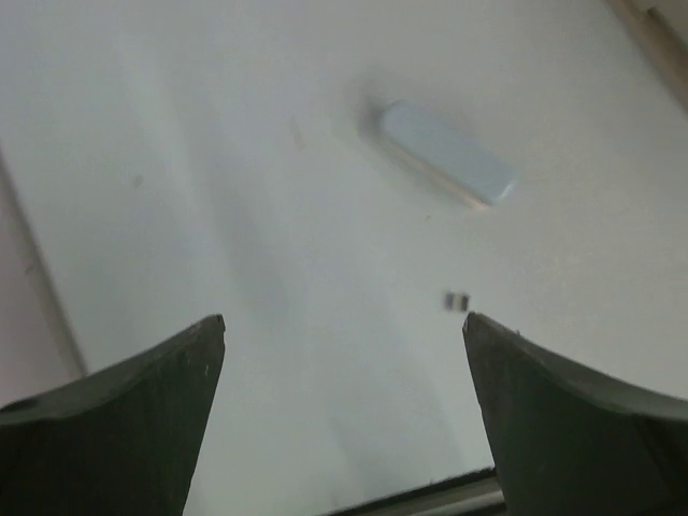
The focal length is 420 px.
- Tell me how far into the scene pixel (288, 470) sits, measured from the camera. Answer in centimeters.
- 36.3 centimeters
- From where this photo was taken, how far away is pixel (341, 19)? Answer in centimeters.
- 31.6 centimeters
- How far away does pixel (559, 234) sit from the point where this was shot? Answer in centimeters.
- 32.5 centimeters
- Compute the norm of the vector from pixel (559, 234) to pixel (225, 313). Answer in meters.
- 0.275 meters
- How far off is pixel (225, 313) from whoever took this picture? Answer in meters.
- 0.349 meters
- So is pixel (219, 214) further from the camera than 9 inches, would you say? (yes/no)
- Yes
